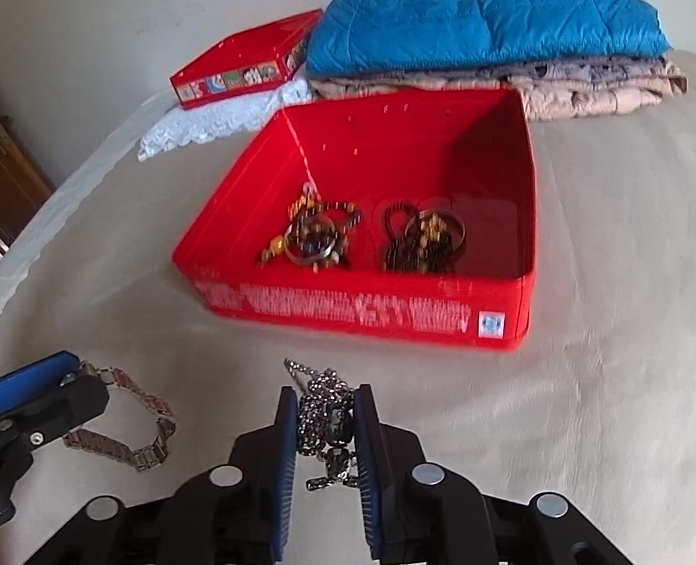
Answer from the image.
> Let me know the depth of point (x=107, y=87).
0.929 meters.
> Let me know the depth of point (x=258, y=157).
0.379 meters.
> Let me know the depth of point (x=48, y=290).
0.441 meters.
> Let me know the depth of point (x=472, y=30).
0.396 meters.
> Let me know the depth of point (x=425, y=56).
0.423 meters.
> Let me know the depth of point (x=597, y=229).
0.281 meters.
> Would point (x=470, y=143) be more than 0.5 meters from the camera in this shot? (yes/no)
No.
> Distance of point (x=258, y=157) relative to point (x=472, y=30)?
0.292 meters.
